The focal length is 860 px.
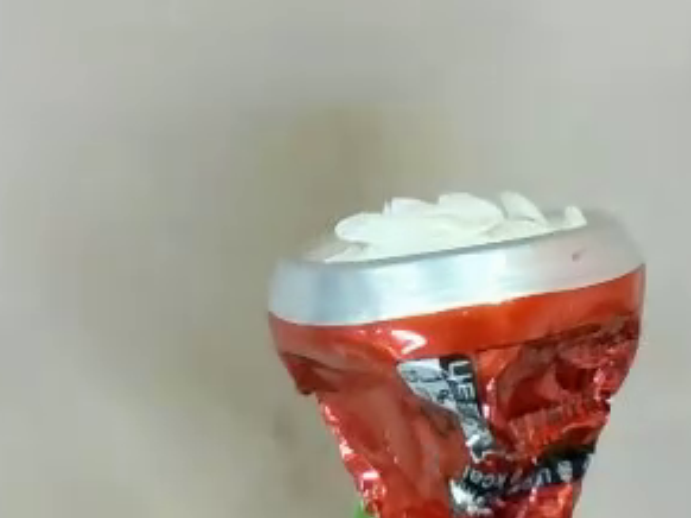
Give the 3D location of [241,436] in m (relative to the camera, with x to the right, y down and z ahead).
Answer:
(-0.027, 0.045, 0.217)

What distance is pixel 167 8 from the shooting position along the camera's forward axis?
192 millimetres

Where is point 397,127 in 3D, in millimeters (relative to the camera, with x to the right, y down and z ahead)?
(12, -31, 198)

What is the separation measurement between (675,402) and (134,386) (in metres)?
0.141

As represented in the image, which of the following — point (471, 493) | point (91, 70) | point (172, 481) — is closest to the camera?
point (471, 493)

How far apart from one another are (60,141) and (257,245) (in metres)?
0.054

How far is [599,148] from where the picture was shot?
0.651ft

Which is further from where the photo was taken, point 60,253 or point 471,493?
point 60,253

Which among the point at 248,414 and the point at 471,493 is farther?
the point at 248,414

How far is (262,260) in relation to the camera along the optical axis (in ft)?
0.675

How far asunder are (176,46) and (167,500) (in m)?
0.117

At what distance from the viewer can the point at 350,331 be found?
0.113 meters

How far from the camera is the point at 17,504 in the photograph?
22.3cm

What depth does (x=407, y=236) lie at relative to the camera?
118 millimetres

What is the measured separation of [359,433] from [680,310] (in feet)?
0.401

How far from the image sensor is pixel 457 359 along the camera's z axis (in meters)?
0.109

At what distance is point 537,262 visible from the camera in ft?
0.361

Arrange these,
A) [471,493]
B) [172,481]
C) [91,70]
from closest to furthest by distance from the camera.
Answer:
[471,493]
[91,70]
[172,481]

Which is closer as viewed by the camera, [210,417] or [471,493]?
[471,493]

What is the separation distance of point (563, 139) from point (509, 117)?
0.014 metres

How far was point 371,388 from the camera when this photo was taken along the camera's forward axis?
0.115 meters

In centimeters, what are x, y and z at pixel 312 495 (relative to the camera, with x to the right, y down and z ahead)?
(-0.9, 6.2, 22.0)

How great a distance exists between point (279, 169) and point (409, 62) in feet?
0.128
